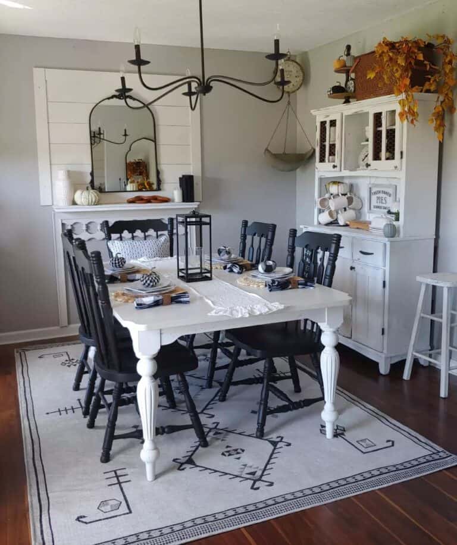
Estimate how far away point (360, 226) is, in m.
4.059
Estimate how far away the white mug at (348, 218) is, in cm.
418.4
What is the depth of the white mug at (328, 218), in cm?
428.5
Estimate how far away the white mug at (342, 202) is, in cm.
429.3
